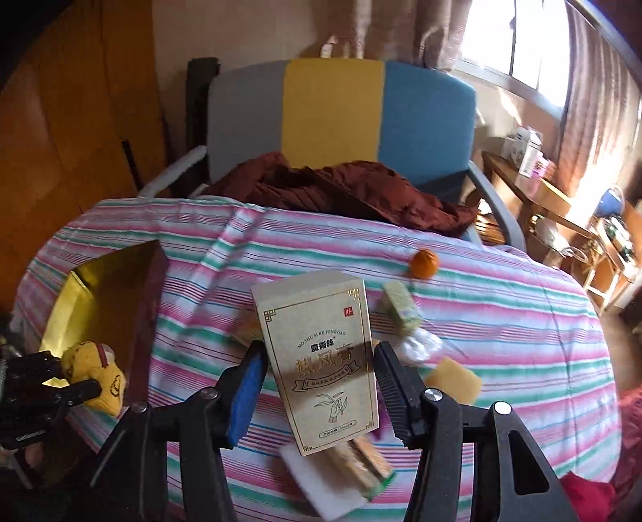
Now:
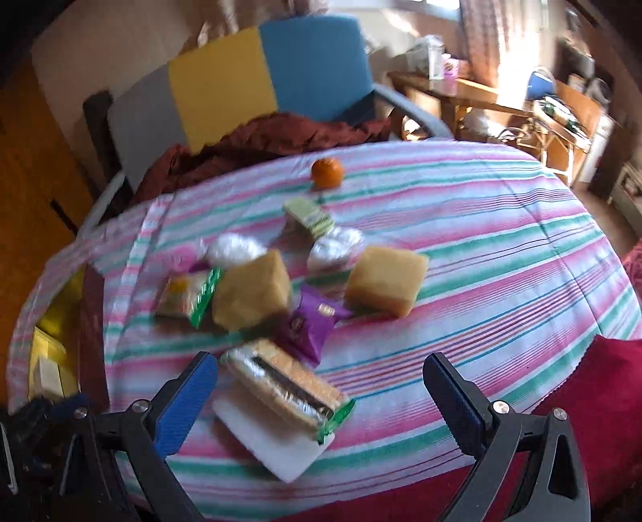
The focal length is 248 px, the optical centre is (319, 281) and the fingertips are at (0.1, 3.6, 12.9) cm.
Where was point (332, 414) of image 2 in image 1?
[383, 481]
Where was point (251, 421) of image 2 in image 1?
[314, 471]
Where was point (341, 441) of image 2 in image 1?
[381, 499]
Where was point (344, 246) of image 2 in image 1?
[426, 350]
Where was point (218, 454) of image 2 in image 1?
[266, 485]
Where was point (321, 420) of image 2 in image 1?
[376, 484]
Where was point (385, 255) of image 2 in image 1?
[455, 370]
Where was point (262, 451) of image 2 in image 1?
[316, 495]
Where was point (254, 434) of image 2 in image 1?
[313, 481]
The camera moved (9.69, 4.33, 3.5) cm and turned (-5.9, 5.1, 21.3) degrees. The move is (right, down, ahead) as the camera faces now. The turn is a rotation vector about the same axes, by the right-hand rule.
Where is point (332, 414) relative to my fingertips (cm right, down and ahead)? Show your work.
Same point in image 1: (383, 481)
Lens distortion: too large to triangulate
Depth ≈ 16.0 cm
Right of the camera ≈ 0.9 cm
Down from the camera ≈ 9.6 cm
From the fingertips = (right, down, depth) - fingertips = (0.9, 9.6, 16.0) - (0.1, 3.6, 12.9) = (0.8, 6.0, 3.1) cm
Would closing now pinch that exact spot? no
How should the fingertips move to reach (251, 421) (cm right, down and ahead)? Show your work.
Same point in image 1: (314, 471)
Lens distortion: too large to triangulate
Depth ≈ 17.4 cm
Right of the camera ≈ -5.6 cm
Down from the camera ≈ 11.5 cm
From the fingertips = (right, down, depth) - fingertips = (-5.6, 11.5, 17.4) - (0.1, 3.6, 12.9) = (-5.7, 7.9, 4.5) cm
Would closing now pinch that exact spot? no
